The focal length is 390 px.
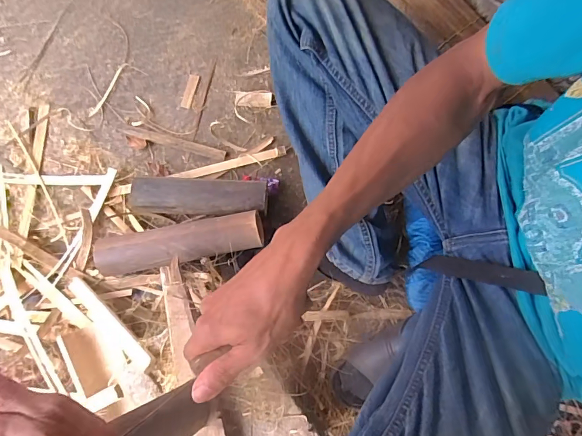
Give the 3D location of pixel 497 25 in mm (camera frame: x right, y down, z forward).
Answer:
(163, -153, 311)

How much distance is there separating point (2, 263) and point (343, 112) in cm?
65.8

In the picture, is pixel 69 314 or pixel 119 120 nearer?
pixel 69 314

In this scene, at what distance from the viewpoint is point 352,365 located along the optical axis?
0.645 meters

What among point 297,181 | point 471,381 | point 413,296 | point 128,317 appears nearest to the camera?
point 471,381

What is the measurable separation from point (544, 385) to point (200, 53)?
2.648 feet

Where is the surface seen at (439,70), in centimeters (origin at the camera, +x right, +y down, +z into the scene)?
(12.6, -12.6, 33.4)

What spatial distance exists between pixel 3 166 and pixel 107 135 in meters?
0.205

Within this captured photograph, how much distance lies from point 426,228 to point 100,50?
29.84 inches

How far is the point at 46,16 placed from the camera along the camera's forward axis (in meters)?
0.855

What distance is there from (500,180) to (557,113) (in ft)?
0.483

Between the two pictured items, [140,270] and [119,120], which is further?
[119,120]

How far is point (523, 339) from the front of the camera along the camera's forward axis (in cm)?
42.2

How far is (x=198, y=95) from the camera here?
803 millimetres

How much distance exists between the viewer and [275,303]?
29.9 cm

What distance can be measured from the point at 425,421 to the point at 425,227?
292mm

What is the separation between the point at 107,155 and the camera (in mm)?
782

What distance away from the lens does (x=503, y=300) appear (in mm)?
437

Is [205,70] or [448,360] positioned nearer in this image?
[448,360]

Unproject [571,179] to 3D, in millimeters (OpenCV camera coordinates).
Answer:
(204, -28, 285)

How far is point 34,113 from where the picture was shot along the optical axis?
0.794 metres

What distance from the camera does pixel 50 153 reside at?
2.570 ft

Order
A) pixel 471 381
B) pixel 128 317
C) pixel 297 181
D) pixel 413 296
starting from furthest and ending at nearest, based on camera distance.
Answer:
pixel 297 181 > pixel 128 317 > pixel 413 296 > pixel 471 381
